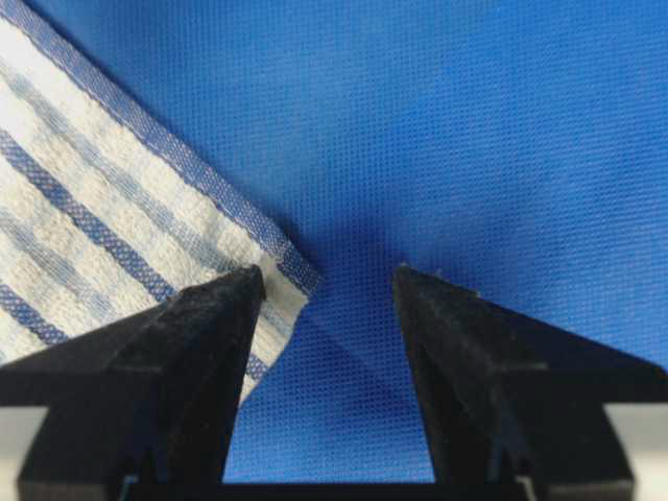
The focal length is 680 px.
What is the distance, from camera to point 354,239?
17.5 cm

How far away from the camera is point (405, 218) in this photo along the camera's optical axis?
175 mm

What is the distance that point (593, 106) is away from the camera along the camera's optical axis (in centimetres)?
17.4

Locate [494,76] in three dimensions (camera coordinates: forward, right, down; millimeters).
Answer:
(175, 42, -47)

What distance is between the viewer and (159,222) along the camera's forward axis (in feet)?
0.57

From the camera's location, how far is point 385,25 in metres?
0.17

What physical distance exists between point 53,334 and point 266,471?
0.214 ft

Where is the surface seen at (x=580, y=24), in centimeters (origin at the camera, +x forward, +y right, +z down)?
(17.4, 6.5, -6.1)

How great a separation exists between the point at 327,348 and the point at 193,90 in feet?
0.25

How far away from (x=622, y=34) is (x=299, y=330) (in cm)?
11.3

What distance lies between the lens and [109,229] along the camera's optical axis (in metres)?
0.17

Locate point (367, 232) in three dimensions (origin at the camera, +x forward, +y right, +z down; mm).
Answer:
(175, 10, -7)

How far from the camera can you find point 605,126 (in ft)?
0.57

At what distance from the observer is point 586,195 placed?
0.17m

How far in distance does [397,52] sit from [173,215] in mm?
71

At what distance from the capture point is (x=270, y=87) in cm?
17.6

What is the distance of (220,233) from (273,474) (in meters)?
0.06

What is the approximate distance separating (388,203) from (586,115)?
5.5 centimetres
